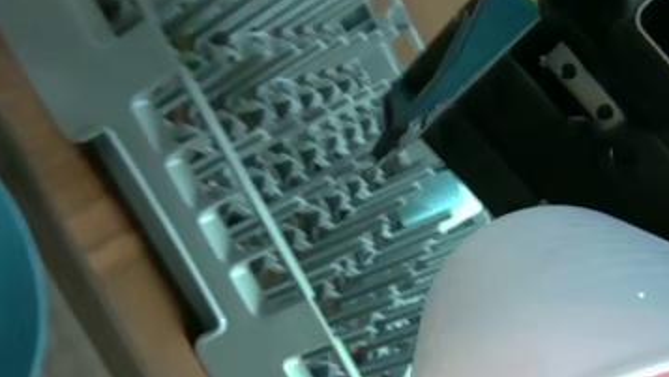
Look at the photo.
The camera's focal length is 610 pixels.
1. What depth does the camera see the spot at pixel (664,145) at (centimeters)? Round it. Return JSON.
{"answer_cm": 19}
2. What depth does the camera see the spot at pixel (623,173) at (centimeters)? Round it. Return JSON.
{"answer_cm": 20}
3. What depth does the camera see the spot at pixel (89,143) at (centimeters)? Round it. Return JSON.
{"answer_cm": 42}
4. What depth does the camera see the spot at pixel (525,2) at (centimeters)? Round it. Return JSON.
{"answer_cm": 19}
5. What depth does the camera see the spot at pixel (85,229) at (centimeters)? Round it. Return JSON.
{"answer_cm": 39}
